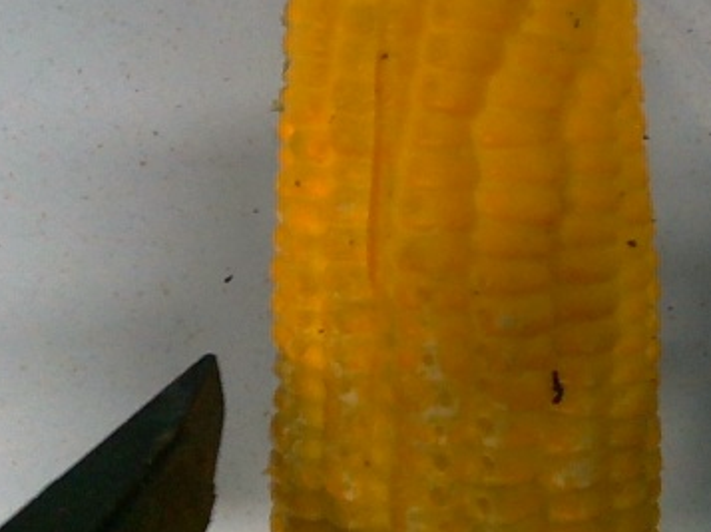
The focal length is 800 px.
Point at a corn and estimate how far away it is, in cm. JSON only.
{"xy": [469, 435], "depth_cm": 8.2}
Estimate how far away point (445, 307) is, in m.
0.082
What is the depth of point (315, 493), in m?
0.088
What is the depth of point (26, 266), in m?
0.131
